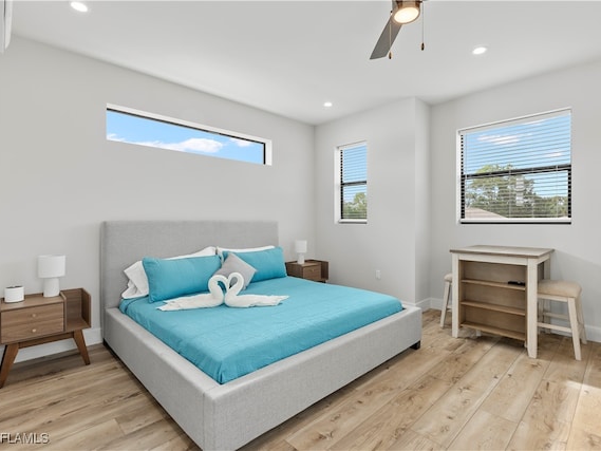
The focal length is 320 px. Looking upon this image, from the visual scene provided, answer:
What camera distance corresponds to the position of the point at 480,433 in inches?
69.5

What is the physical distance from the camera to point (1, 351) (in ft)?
8.86

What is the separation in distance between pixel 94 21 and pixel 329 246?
3.71 metres

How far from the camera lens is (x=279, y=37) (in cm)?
270

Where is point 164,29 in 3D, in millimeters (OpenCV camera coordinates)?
(-1072, -1554, 2604)

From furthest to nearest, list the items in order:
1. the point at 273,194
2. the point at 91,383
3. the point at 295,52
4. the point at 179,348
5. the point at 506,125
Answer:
1. the point at 273,194
2. the point at 506,125
3. the point at 295,52
4. the point at 91,383
5. the point at 179,348

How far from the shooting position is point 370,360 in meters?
2.40

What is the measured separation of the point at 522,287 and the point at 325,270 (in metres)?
2.43

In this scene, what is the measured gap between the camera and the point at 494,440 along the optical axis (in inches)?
67.0

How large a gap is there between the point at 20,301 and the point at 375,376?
2.78 meters

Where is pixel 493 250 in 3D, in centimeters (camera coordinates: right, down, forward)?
(188, 25, 306)

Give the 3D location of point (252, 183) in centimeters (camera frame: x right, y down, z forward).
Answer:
(-63, -57, 437)

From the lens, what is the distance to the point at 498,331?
9.91 ft

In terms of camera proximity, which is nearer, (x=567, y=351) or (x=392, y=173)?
(x=567, y=351)

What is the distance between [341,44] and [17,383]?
3646 millimetres

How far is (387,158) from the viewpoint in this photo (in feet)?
14.0

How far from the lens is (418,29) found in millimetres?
2530

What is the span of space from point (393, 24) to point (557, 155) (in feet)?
8.45

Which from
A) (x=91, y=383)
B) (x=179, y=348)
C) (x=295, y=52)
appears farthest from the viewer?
(x=295, y=52)

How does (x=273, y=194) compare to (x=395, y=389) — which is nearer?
(x=395, y=389)

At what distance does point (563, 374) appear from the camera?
2.40 m

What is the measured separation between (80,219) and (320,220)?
3138 mm

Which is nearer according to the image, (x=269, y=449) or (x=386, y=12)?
(x=269, y=449)
